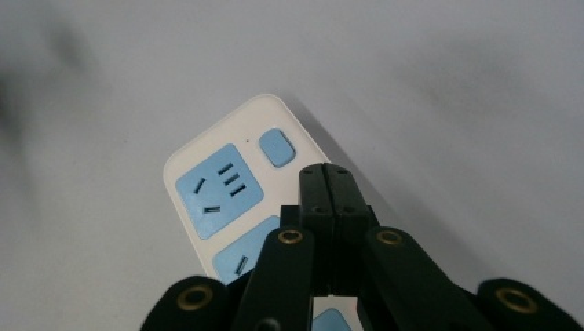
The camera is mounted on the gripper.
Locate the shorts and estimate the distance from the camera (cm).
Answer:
no shorts in this image
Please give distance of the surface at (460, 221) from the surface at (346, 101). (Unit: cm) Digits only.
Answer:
8.4
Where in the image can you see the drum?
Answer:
not in the image
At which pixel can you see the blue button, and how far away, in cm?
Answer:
(277, 146), 13.6 cm
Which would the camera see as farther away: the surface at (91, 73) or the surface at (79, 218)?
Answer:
surface at (91, 73)
